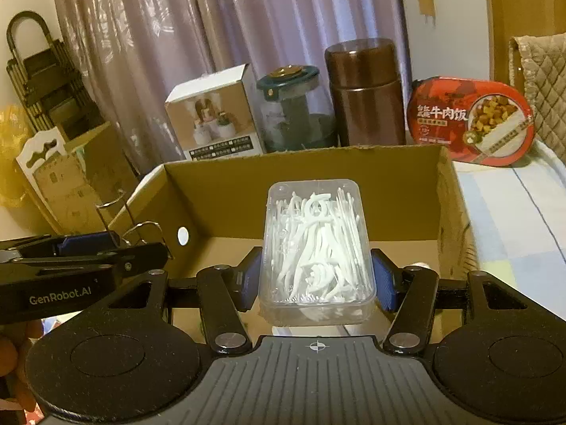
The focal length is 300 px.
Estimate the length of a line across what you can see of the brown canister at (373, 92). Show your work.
True size ≈ 10.4 cm
Edges: (333, 99), (401, 88)
Size in pixels = √((401 - 333)² + (99 - 88)²) = 69 px
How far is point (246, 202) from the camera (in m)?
0.349
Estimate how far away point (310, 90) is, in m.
0.432
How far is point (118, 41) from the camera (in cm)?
120.1
